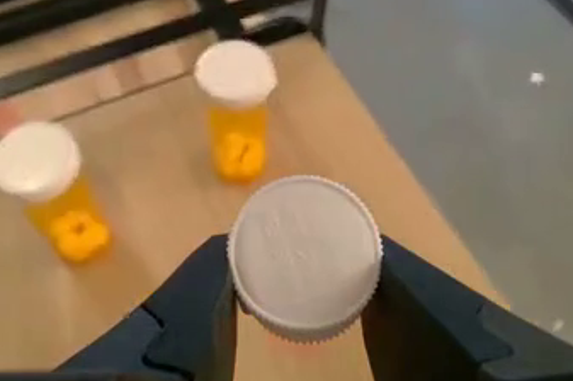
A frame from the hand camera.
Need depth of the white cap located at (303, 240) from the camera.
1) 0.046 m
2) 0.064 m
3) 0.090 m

3)

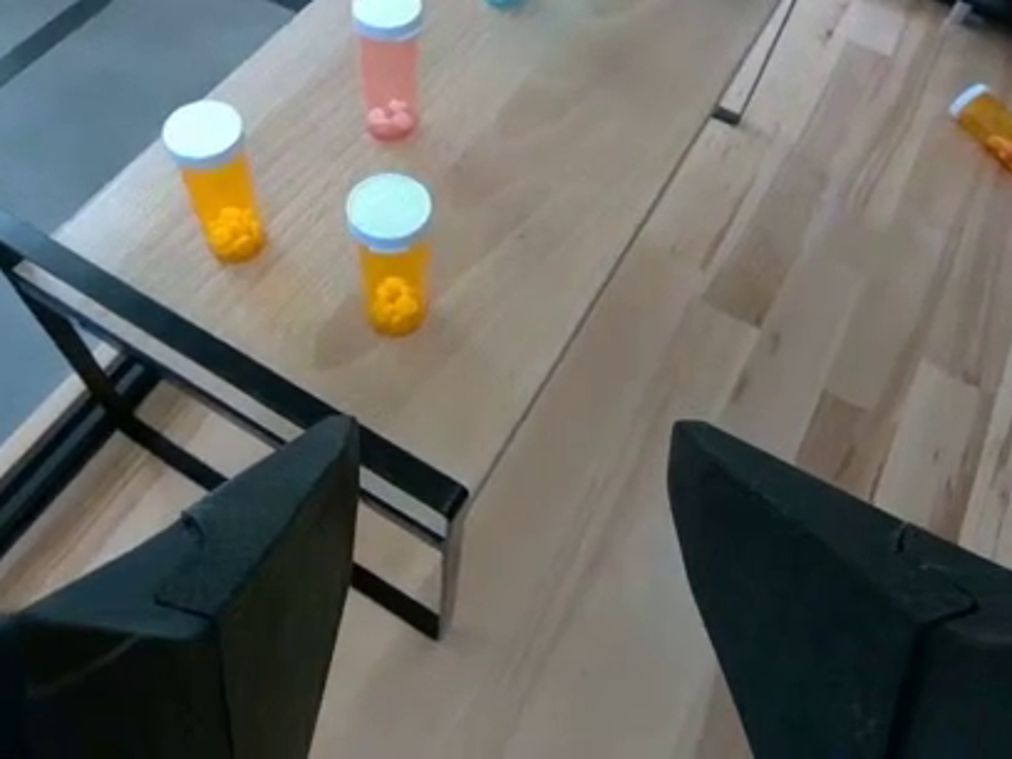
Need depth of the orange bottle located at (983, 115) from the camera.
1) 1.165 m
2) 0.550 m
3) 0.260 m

2)

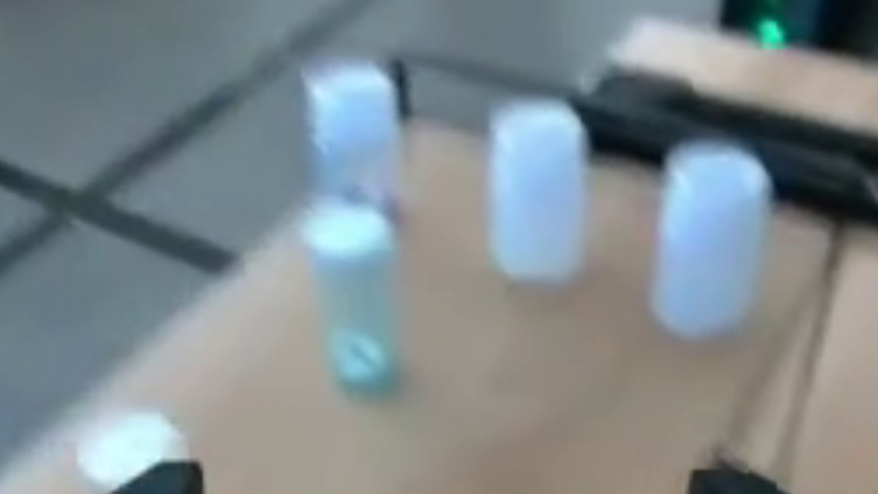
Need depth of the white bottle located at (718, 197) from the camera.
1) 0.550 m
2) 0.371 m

2)

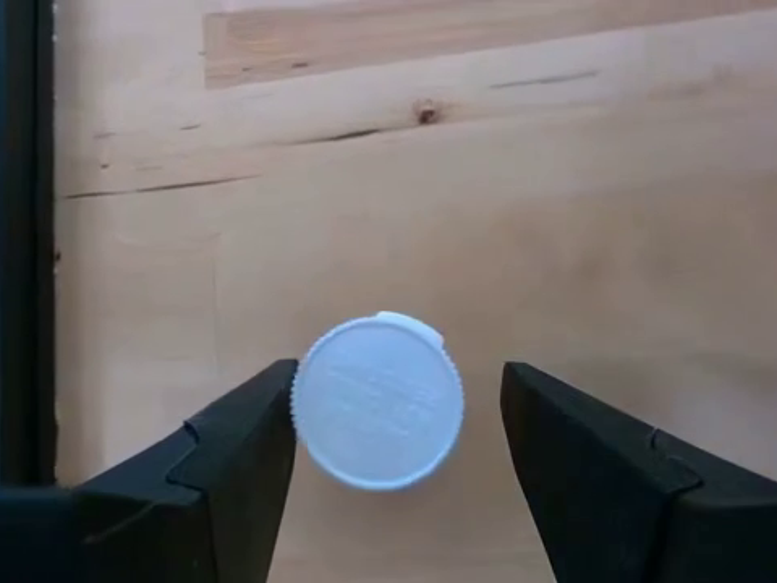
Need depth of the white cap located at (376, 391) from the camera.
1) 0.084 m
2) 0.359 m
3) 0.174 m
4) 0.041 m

1)

